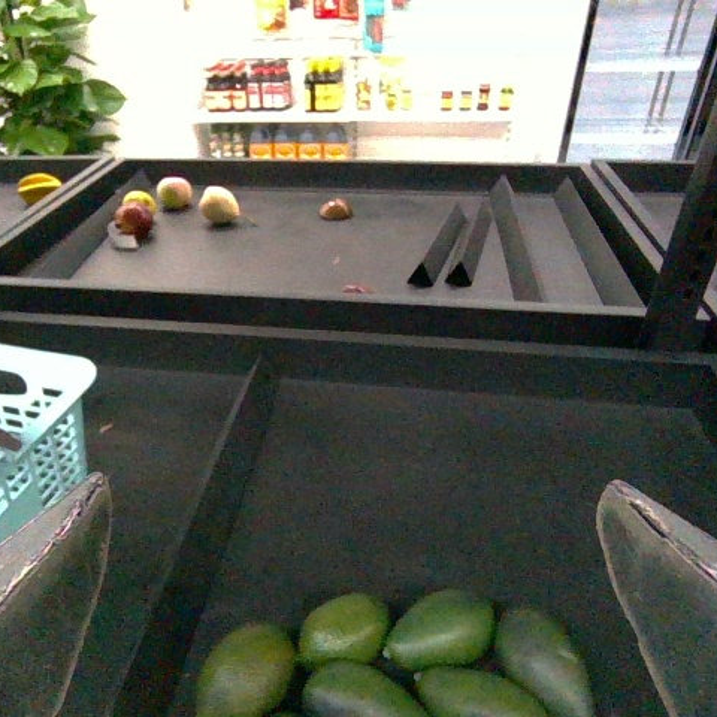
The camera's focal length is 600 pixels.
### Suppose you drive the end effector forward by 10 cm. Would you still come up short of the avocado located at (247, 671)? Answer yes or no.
Yes.

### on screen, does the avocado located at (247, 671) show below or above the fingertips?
Below.

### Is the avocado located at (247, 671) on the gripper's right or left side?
Left.

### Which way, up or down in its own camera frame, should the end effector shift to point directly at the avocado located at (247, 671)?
Down.

